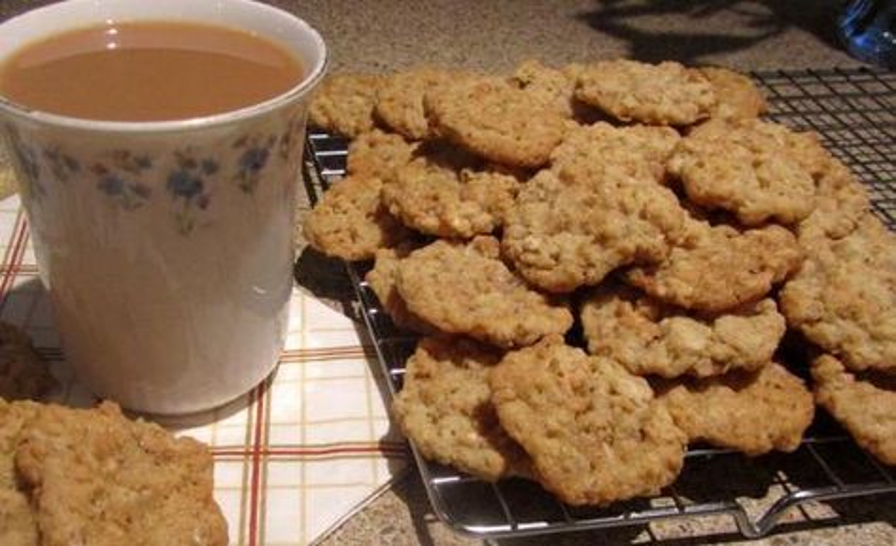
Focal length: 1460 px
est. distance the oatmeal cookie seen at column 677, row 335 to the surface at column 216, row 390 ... 146 millimetres
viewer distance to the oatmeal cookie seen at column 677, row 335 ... 458 millimetres
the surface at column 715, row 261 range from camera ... 470 millimetres
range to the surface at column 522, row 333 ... 456 millimetres
